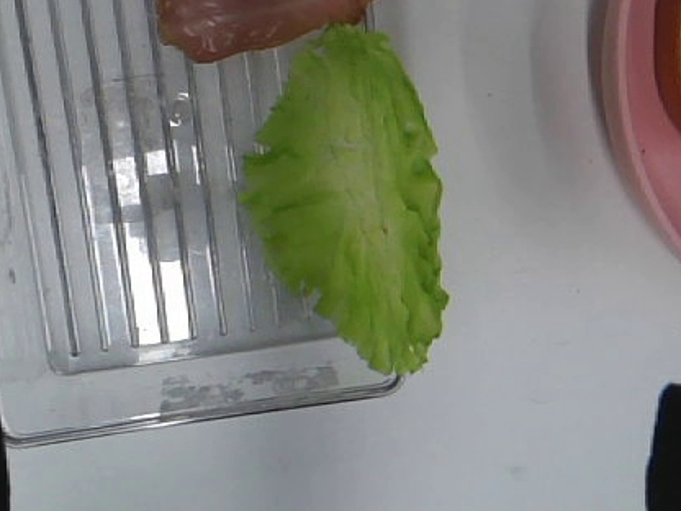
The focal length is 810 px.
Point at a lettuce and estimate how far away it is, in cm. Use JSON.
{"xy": [339, 197], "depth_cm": 28.1}
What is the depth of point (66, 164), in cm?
29.2
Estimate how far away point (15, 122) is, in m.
0.29
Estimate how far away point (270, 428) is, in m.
0.31
